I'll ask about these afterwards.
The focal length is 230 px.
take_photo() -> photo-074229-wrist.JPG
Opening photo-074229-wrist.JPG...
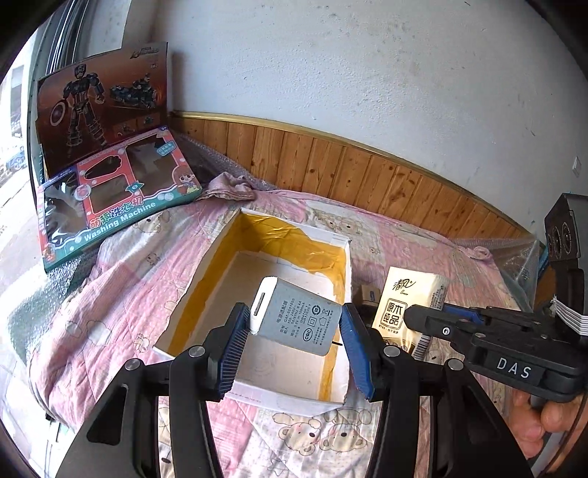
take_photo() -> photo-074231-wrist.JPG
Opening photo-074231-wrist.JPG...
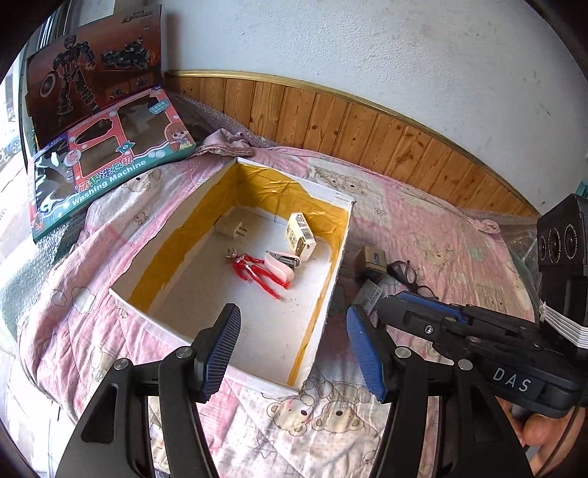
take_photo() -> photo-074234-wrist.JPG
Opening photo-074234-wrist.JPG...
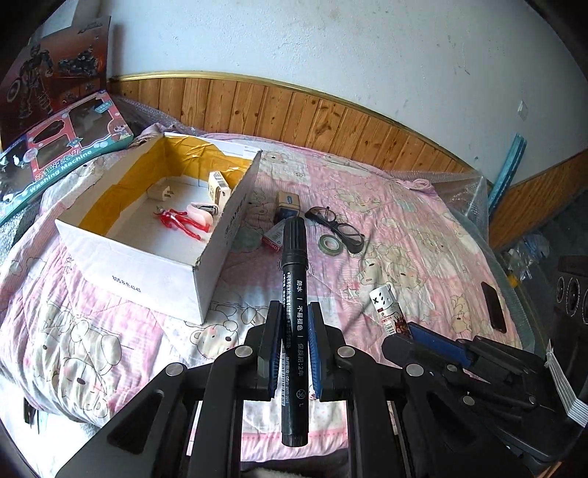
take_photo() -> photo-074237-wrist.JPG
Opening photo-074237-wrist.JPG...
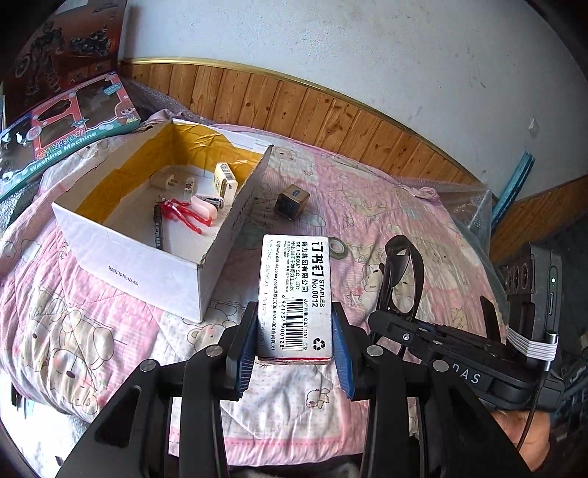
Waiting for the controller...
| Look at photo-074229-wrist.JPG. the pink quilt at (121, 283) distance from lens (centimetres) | 36 |
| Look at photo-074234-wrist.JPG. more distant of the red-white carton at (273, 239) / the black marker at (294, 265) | red-white carton |
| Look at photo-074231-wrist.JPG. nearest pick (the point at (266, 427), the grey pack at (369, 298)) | point at (266, 427) |
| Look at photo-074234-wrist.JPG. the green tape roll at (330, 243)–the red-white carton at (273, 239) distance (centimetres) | 12 |
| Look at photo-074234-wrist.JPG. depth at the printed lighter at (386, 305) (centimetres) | 14 |
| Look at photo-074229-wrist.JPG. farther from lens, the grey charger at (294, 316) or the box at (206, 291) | box |
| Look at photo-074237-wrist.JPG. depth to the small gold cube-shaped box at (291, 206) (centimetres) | 43 |
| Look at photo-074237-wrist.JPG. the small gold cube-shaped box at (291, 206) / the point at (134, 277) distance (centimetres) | 31 |
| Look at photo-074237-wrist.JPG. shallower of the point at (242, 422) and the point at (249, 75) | point at (242, 422) |
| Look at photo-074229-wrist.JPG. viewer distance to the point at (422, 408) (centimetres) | 29 |
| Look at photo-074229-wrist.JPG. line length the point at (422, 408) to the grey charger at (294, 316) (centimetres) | 41 |
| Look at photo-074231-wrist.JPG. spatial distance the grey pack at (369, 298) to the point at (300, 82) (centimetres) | 58 |
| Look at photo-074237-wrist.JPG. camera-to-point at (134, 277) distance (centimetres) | 21 |
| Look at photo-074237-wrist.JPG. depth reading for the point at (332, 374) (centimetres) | 27 |
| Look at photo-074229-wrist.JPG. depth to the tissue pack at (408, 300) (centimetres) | 15 |
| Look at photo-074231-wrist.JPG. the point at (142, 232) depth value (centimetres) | 38 |
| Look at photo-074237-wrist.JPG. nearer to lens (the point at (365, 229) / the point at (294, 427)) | point at (294, 427) |
